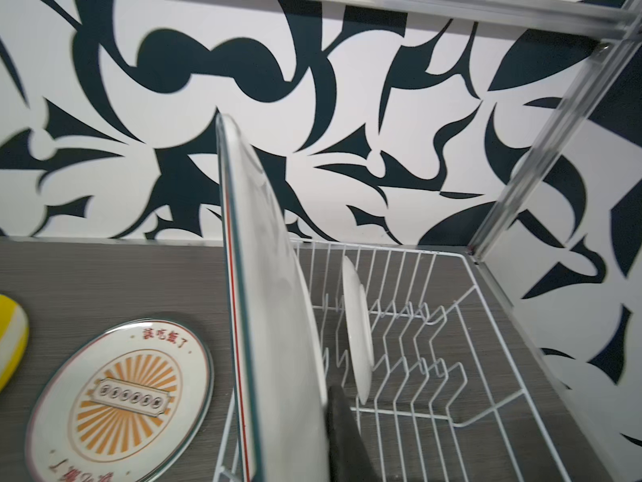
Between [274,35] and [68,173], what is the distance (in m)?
0.433

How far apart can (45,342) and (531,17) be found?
82.3 cm

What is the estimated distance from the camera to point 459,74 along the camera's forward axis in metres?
0.440

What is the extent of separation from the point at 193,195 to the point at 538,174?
69.0cm

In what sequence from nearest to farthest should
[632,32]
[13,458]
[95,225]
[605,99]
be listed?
[13,458] → [632,32] → [605,99] → [95,225]

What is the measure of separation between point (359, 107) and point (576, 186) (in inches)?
16.01

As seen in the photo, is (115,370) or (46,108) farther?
(46,108)

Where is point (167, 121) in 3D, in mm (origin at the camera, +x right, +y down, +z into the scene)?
(-256, -185, 447)

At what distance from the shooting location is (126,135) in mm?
454

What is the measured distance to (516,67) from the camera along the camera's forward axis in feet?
1.449

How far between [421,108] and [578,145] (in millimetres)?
288

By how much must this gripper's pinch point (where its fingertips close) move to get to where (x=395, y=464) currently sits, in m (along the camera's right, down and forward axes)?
(0.090, 0.209, 0.243)

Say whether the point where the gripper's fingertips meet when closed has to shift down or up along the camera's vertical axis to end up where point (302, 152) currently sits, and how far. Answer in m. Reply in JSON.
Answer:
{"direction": "up", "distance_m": 0.205}

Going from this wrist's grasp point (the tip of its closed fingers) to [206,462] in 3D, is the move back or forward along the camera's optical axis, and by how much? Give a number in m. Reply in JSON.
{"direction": "back", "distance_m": 0.022}

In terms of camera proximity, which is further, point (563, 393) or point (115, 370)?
point (563, 393)

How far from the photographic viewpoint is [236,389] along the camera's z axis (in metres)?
0.061

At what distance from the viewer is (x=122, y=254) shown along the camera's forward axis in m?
0.529

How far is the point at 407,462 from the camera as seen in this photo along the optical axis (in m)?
0.340

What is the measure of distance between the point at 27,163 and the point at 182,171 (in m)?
0.258

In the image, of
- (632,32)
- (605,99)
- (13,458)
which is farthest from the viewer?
(605,99)

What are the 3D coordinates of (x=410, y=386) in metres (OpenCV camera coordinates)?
(0.136, 0.207, 0.411)

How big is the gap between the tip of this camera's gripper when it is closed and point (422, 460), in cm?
34.6

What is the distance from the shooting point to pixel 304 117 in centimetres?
46.1

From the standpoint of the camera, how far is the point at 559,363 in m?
0.504

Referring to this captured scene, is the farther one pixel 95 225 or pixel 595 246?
pixel 95 225

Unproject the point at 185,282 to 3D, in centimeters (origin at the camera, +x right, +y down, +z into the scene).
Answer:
(-25.4, 7.2, 50.1)

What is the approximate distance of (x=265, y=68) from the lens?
41.1 cm
